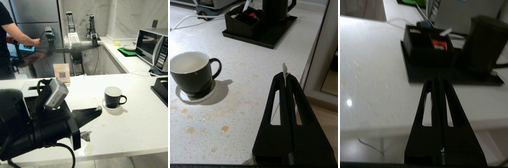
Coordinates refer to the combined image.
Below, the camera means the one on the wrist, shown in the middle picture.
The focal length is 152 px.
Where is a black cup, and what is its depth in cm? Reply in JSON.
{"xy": [189, 74], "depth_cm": 32.9}
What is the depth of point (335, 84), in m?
1.69
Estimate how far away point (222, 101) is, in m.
0.40
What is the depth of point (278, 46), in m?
0.61
